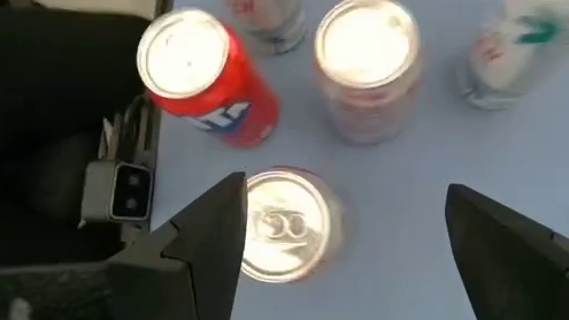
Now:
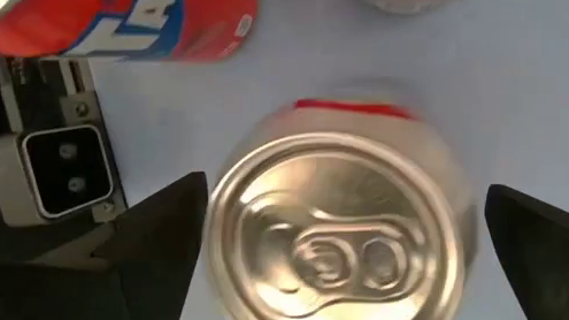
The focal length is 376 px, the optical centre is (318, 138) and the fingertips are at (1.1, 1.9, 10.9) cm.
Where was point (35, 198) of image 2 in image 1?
[110, 202]
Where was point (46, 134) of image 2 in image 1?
[128, 166]
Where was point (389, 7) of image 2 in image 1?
[348, 137]
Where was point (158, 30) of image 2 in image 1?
[233, 119]
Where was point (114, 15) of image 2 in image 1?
[224, 107]
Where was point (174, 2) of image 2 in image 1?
[244, 109]
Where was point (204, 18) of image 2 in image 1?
[252, 120]
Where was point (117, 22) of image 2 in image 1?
[223, 110]
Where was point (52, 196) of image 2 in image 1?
[117, 205]
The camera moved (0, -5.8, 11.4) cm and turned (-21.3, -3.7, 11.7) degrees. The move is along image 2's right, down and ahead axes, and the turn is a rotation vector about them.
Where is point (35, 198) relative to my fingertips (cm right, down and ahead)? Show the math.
In image 1: (110, 202)
Lens distortion: small
Without the rotation = (110, 202) rotated by (21.3, 3.7, -11.7) degrees = (145, 99)
Shift in x = 145 - 35 = 110 px
Pixels from centre = 145 - 318 = -173 px
Depth = (focal length * move right - pixels from centre * move ahead) / shift = (376 * 0 - (-173) * 11.4) / 110 = (0 - (-1972.2)) / 110 = 1972.2 / 110 = 17.9 cm
Right of the camera ~ -13.7 cm
Down from the camera ~ 2.9 cm
From the fingertips = (right, down, depth) - fingertips = (-13.7, 2.9, 17.9) - (1.1, 1.9, 10.9) = (-14.8, 1.0, 7.0) cm
Between the fingers? no
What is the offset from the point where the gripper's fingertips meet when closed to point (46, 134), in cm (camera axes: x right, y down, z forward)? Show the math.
In image 1: (128, 166)
Lens distortion: small
Without the rotation = (128, 166) rotated by (21.3, 3.7, -11.7) degrees = (149, 61)
Shift in x = 149 - 46 = 103 px
Pixels from centre = 149 - 318 = -169 px
Depth = (focal length * move right - pixels from centre * move ahead) / shift = (376 * 0 - (-169) * 11.4) / 103 = (0 - (-1926.6)) / 103 = 1926.6 / 103 = 18.7 cm
Right of the camera ~ -13.7 cm
Down from the camera ~ -0.2 cm
From the fingertips = (right, down, depth) - fingertips = (-13.7, -0.2, 18.7) - (1.1, 1.9, 10.9) = (-14.8, -2.1, 7.8) cm
Between the fingers? no
